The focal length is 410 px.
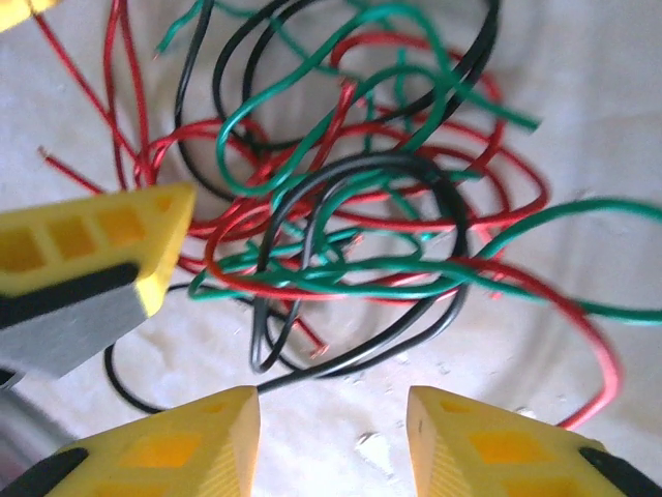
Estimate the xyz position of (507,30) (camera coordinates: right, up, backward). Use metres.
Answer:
(0.054, 0.068, -0.123)

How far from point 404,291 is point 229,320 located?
0.319 ft

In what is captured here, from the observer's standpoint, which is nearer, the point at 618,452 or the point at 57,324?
the point at 57,324

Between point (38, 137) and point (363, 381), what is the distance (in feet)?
0.653

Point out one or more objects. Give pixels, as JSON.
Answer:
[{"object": "cables", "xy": [341, 207]}]

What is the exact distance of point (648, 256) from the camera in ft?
0.385

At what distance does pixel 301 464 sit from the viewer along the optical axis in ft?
0.558

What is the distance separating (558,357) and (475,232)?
1.88 inches

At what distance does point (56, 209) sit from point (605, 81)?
0.493 ft

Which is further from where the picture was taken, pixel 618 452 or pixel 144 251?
pixel 618 452

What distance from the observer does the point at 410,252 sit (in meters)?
0.143

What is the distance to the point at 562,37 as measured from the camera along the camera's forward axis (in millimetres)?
118

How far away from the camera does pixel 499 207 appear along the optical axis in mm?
130

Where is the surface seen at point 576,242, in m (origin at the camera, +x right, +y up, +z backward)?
(0.075, 0.003, -0.123)

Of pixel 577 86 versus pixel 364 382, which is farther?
pixel 364 382

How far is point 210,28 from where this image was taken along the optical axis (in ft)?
0.525

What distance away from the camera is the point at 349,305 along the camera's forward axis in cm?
15.4

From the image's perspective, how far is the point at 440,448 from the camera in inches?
2.74
